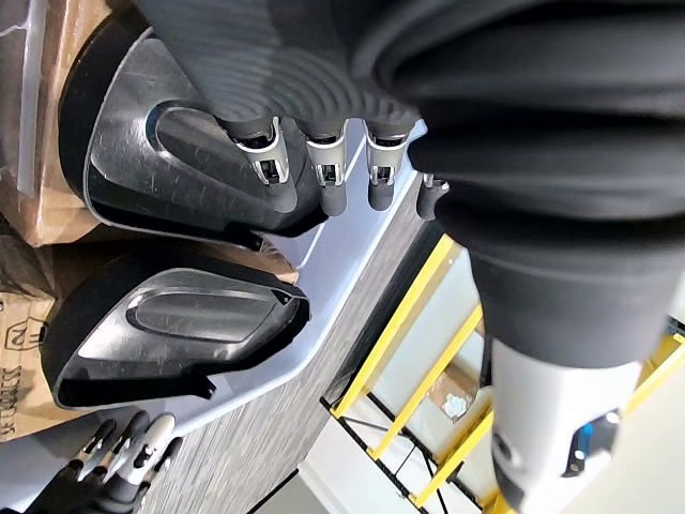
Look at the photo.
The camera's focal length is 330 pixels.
| front-most of the spot at [541, 386], the spot at [51, 423] | the spot at [541, 386] |
| d_depth(the spot at [69, 252], the spot at [526, 479]) | 214 mm |
| the spot at [529, 418] depth value | 68 mm |
| the spot at [537, 357] camera range | 63 mm |
| the spot at [519, 404] depth value | 69 mm |
| 3D dist the spot at [519, 404] to the spot at [526, 479] | 19 mm |
